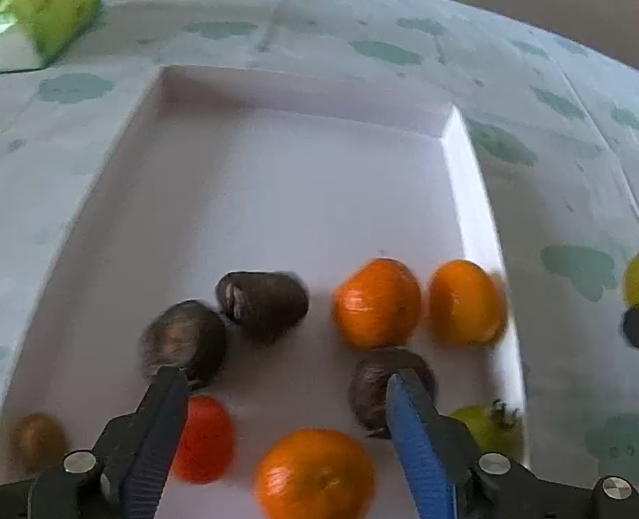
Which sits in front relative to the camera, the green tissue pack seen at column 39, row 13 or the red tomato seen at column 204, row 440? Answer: The red tomato.
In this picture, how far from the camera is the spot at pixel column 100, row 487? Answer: 2.6 in.
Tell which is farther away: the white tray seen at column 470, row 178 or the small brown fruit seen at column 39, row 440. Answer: The white tray.
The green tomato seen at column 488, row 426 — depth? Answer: 6.0 in.
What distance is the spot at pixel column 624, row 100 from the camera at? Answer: 17.8 in.
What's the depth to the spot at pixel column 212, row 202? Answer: 9.5 in.
